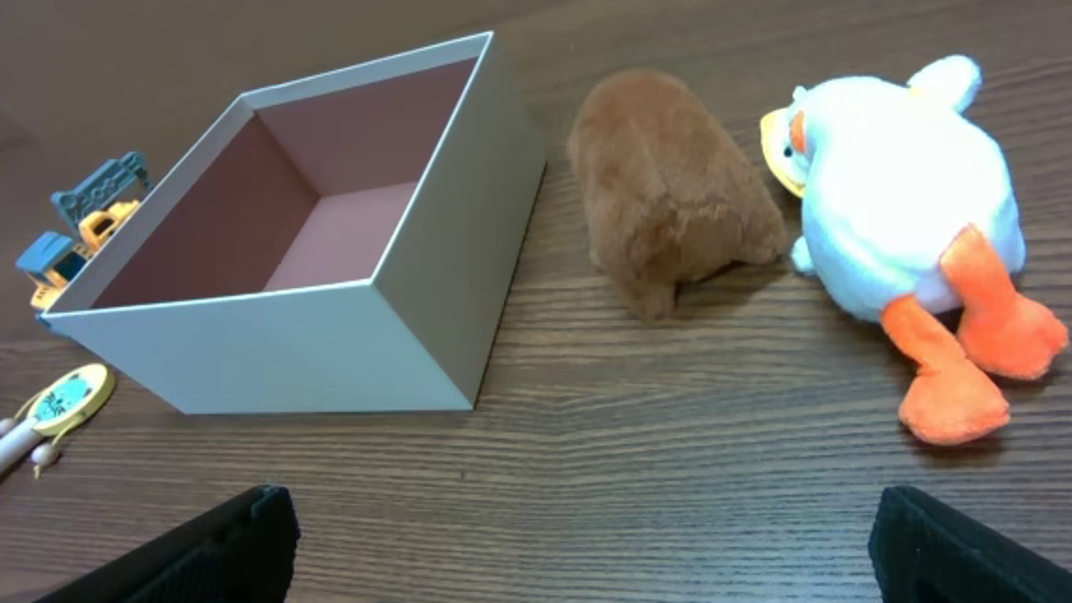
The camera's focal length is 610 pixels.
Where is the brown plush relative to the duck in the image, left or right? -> left
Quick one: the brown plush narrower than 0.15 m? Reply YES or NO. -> YES
